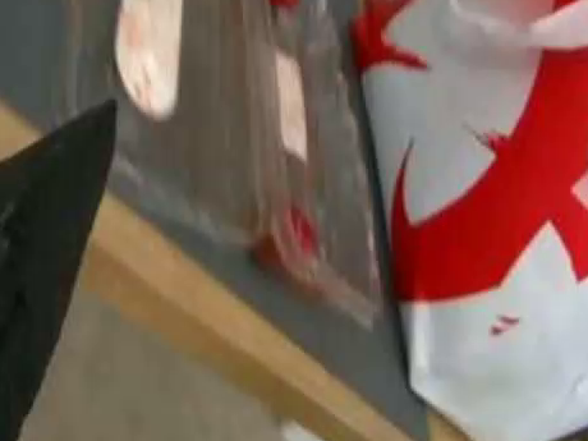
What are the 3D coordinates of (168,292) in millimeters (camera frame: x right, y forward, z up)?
(-48, 243, -20)

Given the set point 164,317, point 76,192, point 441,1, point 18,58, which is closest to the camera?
point 76,192

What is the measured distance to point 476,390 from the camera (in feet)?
1.466

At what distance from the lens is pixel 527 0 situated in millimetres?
424

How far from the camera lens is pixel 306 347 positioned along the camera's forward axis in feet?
1.045

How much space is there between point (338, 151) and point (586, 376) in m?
0.217

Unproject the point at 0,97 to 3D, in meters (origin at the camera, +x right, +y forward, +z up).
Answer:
(-0.095, 0.200, 0.030)

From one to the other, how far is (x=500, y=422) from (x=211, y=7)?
321 mm

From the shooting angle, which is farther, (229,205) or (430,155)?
(430,155)

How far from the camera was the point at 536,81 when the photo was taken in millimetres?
400

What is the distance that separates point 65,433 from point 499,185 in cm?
90.5

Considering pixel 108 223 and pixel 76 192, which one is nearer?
pixel 76 192

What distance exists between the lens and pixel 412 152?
0.461m

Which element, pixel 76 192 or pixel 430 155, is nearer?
pixel 76 192

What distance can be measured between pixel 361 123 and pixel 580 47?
175 millimetres

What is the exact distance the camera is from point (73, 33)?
0.237 m

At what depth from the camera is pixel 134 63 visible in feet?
0.856

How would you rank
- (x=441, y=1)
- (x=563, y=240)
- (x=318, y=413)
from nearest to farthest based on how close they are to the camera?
(x=318, y=413) → (x=563, y=240) → (x=441, y=1)

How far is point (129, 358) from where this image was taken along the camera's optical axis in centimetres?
126.4

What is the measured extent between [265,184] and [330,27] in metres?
0.193

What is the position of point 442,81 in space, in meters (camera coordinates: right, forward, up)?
(0.111, 0.454, 0.078)

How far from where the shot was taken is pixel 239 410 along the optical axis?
1.555 meters

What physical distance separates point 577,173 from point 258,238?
0.211 metres
